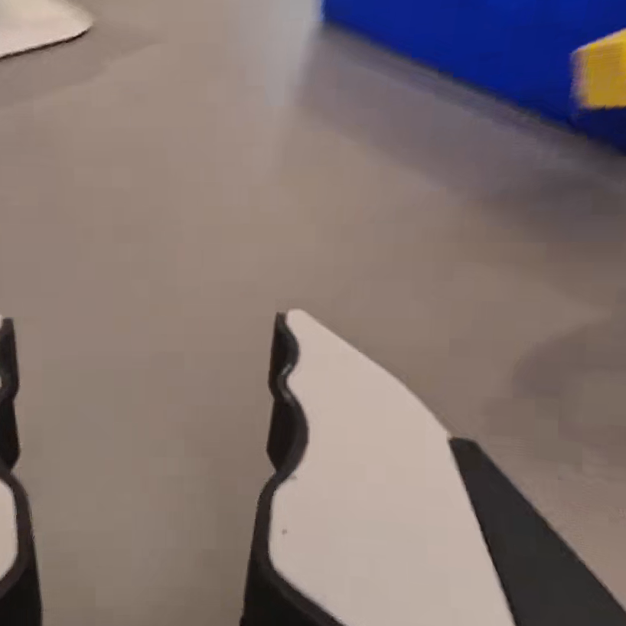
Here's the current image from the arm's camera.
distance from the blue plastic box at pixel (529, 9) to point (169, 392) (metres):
0.342
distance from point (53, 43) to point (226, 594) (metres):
0.436
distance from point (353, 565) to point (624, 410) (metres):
0.245
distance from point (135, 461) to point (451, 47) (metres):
0.393
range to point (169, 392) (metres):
0.244
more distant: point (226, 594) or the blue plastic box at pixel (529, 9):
blue plastic box at pixel (529, 9)
